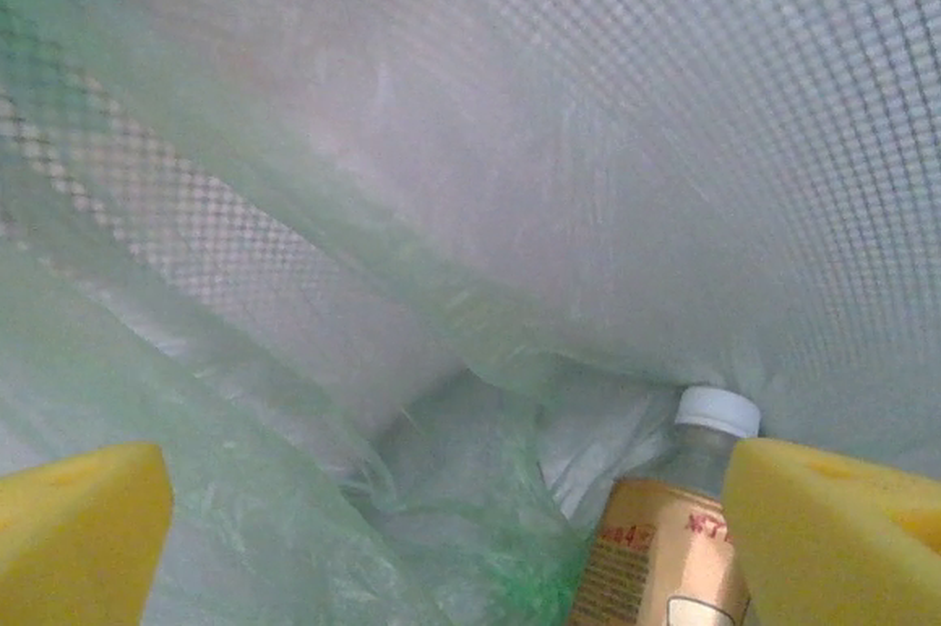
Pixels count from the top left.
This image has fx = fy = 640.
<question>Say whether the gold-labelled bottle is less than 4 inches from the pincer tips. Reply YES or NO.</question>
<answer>NO</answer>
